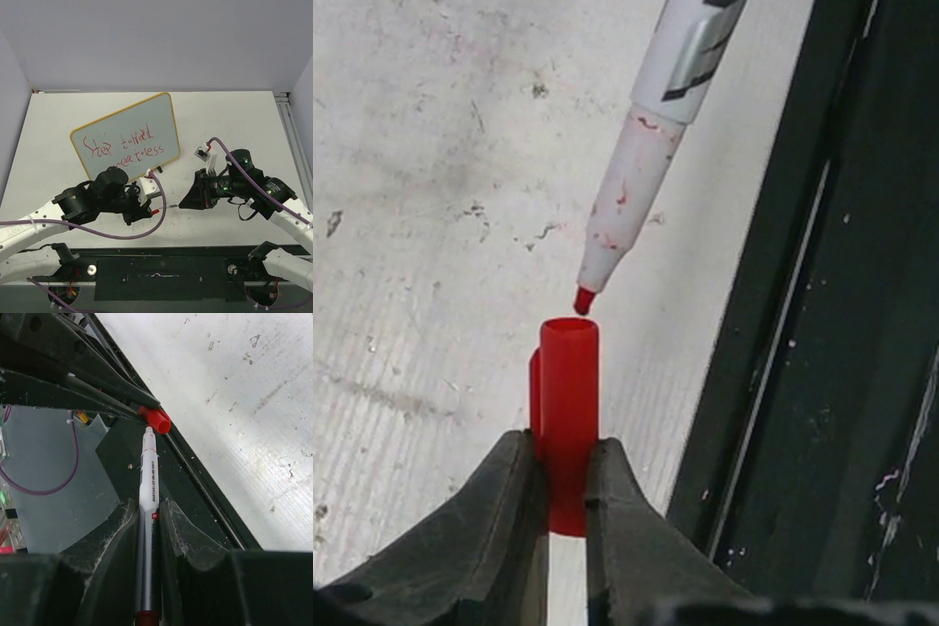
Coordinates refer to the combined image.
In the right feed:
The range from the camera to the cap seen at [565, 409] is 13.8 centimeters.
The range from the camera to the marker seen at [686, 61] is 10.6 centimeters.
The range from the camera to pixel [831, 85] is 33.4 centimeters.
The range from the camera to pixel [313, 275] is 28.8 centimeters.
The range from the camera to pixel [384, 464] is 28.4 centimeters.
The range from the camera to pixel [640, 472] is 30.0 centimeters.
